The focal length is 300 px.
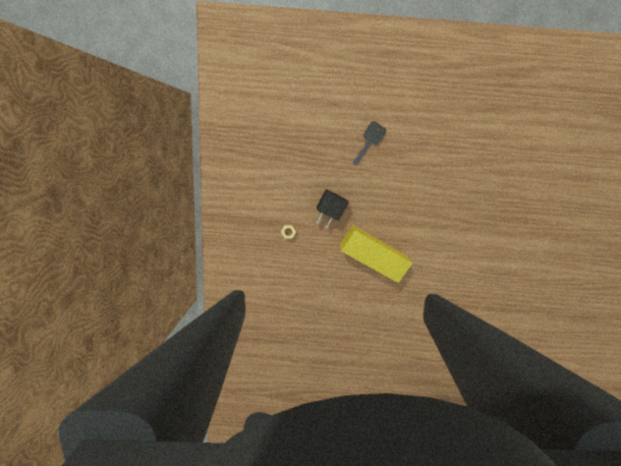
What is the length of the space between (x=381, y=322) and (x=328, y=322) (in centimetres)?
7.2

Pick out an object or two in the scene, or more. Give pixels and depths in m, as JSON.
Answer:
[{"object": "plug", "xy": [331, 205], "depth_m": 0.348}, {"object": "nut", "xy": [288, 235], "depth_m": 0.377}, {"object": "block", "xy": [375, 254], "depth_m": 0.359}, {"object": "key", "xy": [370, 138], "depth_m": 0.345}]

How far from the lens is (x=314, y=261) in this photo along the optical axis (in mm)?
392

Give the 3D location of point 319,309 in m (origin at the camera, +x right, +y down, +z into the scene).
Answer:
(0.013, 0.103, 0.411)

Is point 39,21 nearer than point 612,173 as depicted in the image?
No

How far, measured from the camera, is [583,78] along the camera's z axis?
325 millimetres

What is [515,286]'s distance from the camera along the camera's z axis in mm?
395

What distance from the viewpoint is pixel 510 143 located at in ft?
1.132

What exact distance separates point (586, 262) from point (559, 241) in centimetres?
4.8

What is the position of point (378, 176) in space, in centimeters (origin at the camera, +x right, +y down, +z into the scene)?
(8.1, -6.7, 36.0)

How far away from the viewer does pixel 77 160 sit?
24.55 inches

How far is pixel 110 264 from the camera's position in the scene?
755 millimetres

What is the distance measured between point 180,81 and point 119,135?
494mm

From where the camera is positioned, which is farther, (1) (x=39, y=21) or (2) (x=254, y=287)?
(1) (x=39, y=21)

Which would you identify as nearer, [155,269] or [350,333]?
[350,333]

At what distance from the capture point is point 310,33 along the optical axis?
32.0 centimetres

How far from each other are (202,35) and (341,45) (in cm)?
14.8

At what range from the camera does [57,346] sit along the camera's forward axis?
613 mm
